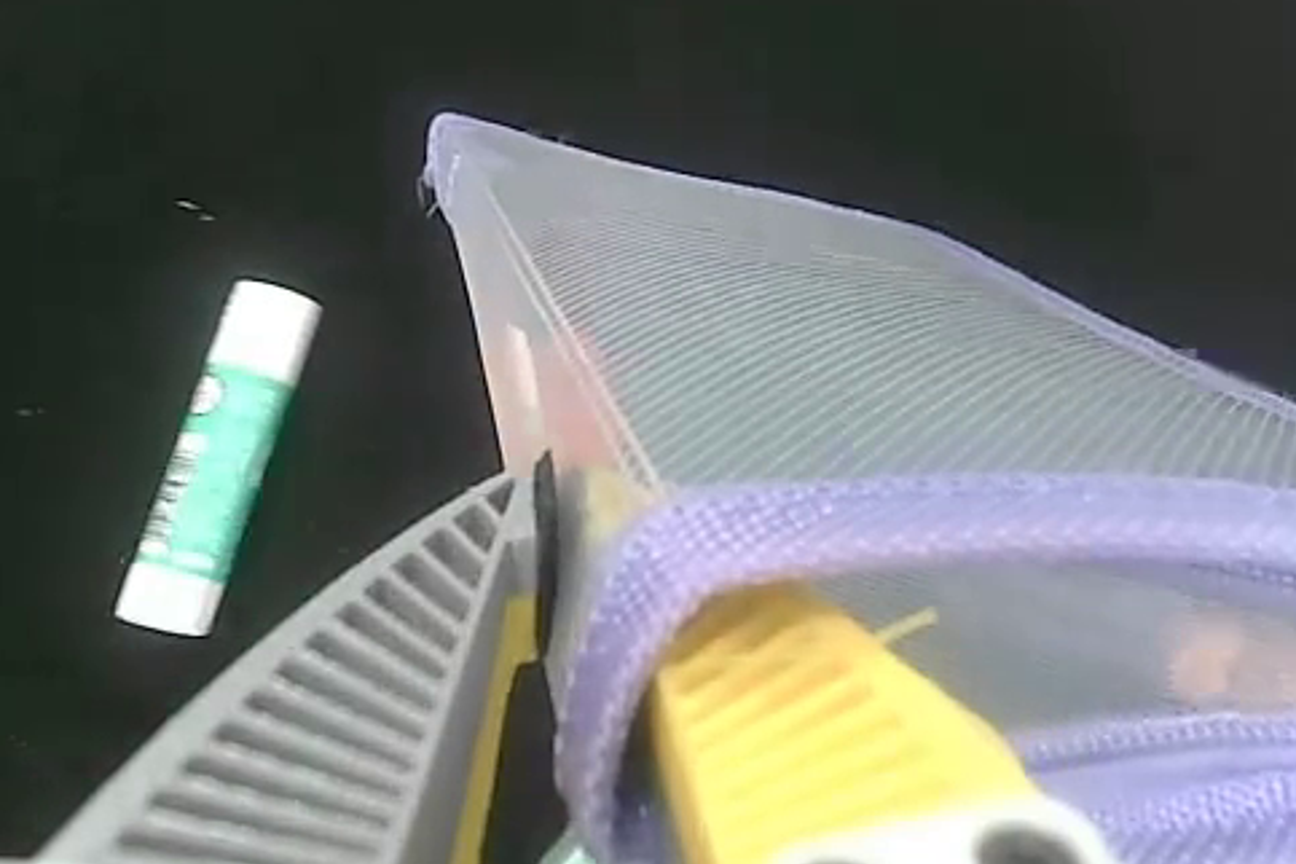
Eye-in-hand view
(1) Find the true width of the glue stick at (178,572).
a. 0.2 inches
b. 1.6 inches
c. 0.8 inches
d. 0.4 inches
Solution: c.
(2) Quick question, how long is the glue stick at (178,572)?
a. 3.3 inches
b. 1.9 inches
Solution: a.
